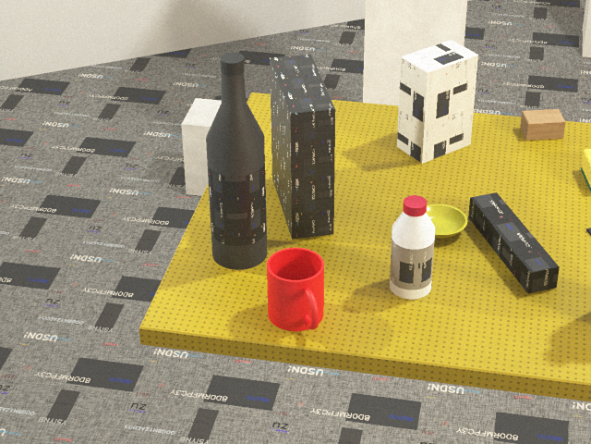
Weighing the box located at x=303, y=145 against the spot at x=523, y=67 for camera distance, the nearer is the box located at x=303, y=145.
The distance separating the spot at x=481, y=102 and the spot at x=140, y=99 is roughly 1.09 m.
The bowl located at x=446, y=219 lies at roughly 1.77 m from the camera.
